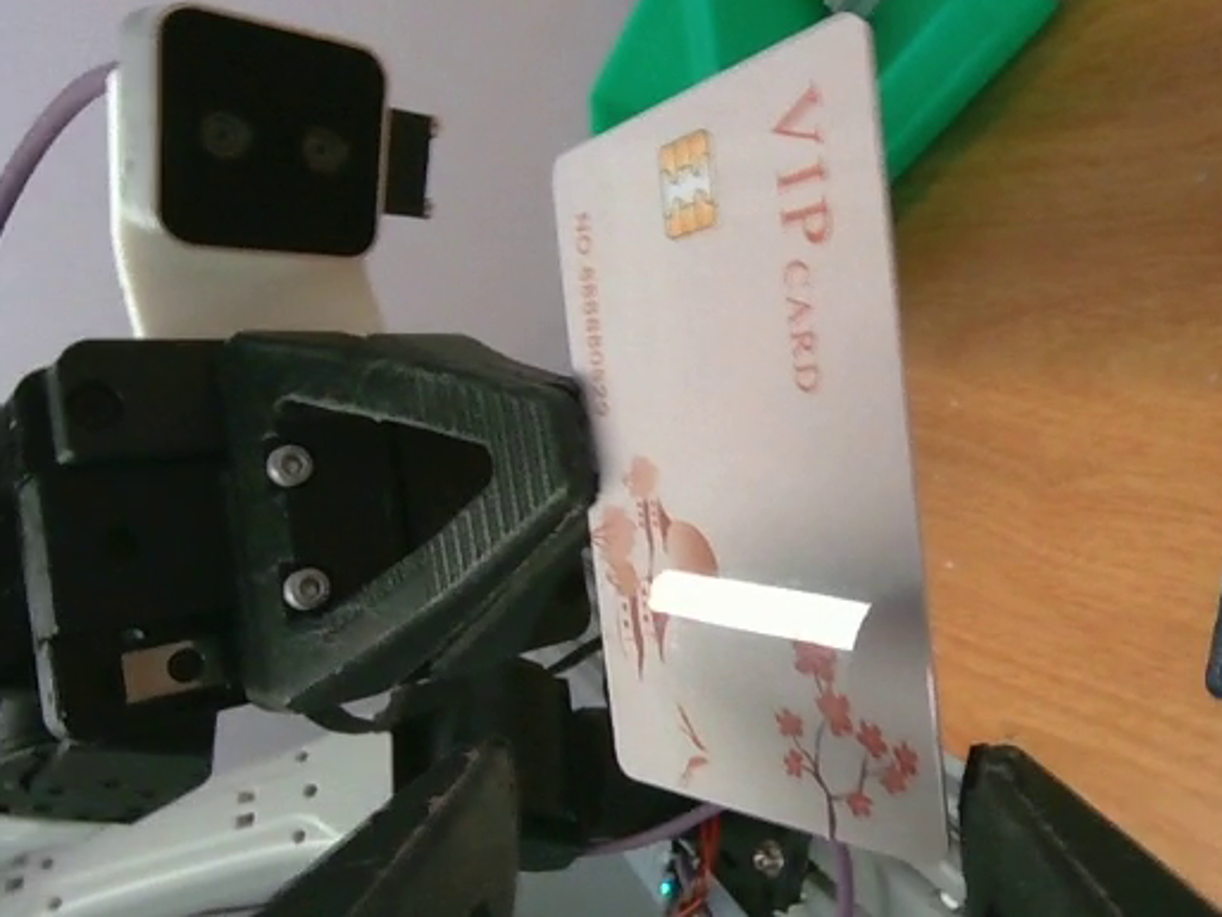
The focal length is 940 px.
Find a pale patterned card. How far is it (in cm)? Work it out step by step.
Pixel: (725, 220)
Edge pixels: (710, 78), (784, 820)
Size in pixels = √((784 − 710)² + (820 − 78)²) = 746 px
Real size ≈ 8.4 cm
Depth = focal length × real size ÷ size in pixels = 940 × 8.4 ÷ 746 = 10.6 cm
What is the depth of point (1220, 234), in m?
0.264
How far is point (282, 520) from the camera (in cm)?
15.4
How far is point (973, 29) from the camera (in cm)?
30.6
